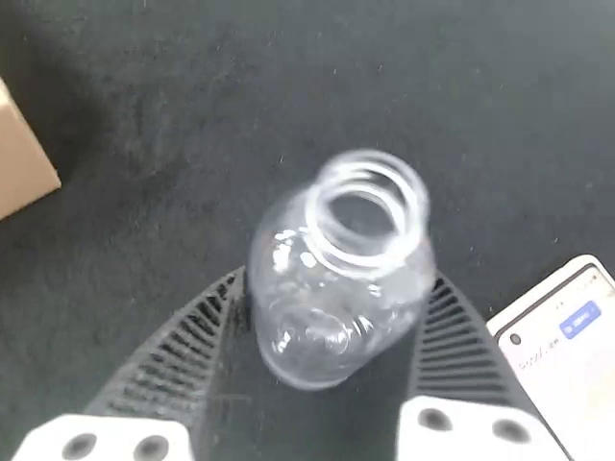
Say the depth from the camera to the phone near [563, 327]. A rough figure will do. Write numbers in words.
One hundred eighty-nine millimetres.

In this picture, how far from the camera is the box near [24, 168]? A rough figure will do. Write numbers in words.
One hundred fifty-seven millimetres.

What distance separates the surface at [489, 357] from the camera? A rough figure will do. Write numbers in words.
Ninety-four millimetres.

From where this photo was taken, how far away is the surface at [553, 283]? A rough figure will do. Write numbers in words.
Two hundred millimetres.

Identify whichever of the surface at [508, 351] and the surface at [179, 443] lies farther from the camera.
The surface at [508, 351].

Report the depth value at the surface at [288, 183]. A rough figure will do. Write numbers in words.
Two hundred two millimetres.

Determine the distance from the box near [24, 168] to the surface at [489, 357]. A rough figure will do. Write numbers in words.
One hundred sixty millimetres.

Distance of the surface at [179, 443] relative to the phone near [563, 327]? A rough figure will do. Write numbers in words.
One hundred seventy-six millimetres.

